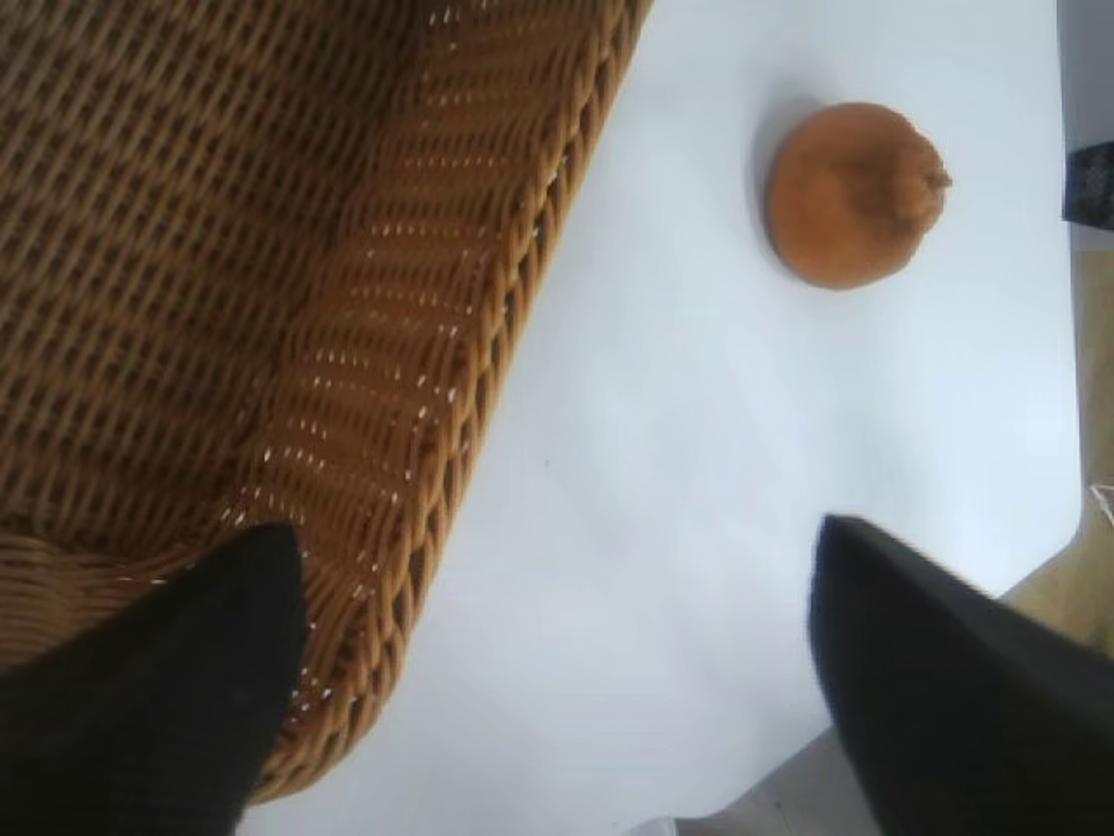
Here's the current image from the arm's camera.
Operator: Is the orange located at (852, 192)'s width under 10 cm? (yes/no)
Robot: yes
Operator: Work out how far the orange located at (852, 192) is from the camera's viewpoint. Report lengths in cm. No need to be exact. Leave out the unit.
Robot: 42
